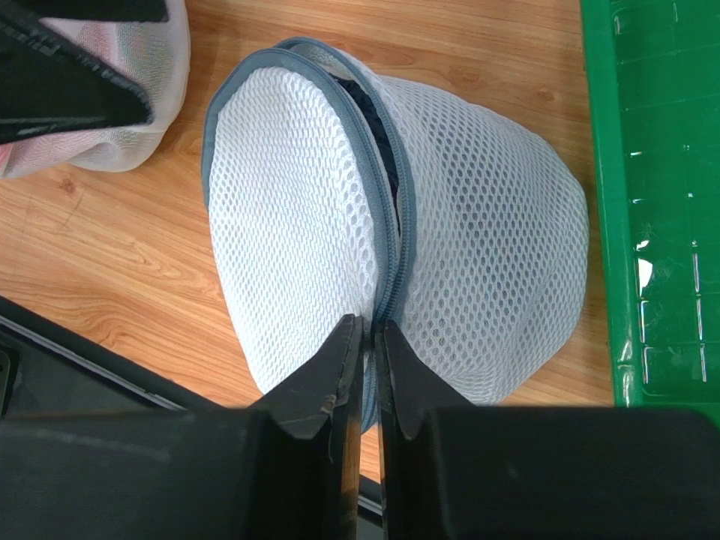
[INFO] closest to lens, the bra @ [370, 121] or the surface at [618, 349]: the bra @ [370, 121]
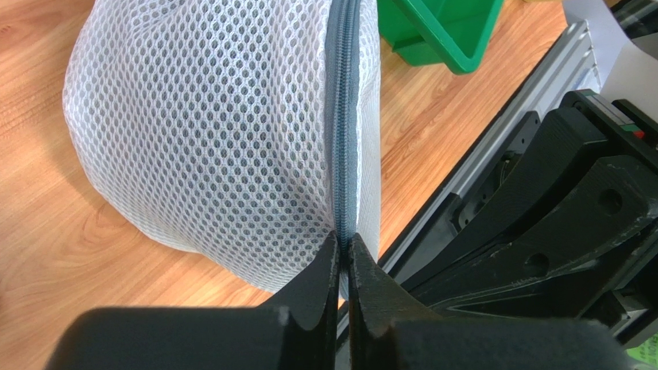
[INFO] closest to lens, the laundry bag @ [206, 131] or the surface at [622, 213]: the surface at [622, 213]
